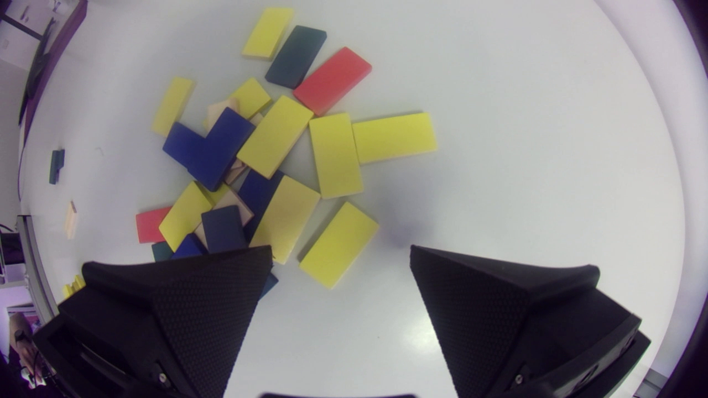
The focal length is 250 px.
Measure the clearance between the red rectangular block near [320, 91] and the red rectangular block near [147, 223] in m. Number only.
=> 0.104
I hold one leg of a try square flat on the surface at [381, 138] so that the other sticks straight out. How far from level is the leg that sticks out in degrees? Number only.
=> 89
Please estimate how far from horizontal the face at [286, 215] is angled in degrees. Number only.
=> 10
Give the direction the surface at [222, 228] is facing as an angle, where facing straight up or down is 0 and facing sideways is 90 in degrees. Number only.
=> 2
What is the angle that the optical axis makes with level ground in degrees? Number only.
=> 89
